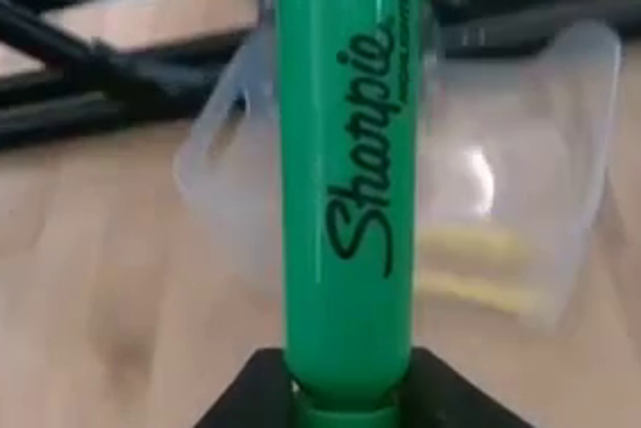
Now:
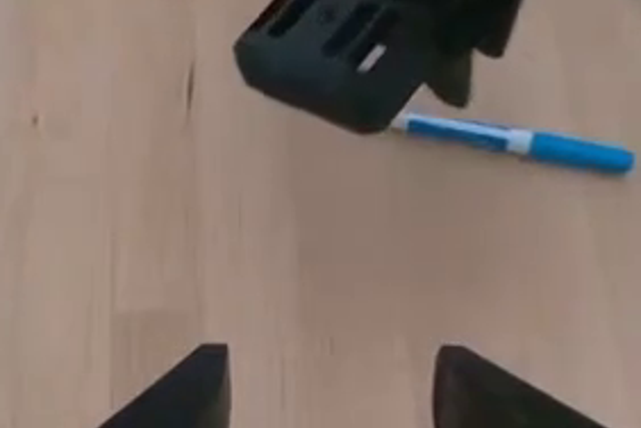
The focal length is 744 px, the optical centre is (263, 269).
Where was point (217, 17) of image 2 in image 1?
out of view
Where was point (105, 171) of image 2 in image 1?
out of view
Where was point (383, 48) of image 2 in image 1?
moved
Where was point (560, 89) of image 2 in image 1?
out of view
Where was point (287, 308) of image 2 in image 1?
out of view
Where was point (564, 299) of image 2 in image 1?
out of view
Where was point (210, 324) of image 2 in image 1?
out of view
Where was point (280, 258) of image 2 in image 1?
out of view
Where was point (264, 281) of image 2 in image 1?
out of view
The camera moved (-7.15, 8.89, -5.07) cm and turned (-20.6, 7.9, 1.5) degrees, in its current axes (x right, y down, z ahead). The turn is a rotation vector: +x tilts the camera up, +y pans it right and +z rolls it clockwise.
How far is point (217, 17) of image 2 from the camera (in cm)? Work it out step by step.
In image 1: out of view, so can't triangulate
Depth ≈ 41.1 cm
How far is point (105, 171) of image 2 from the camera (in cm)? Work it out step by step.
In image 1: out of view, so can't triangulate
Depth ≈ 39.0 cm
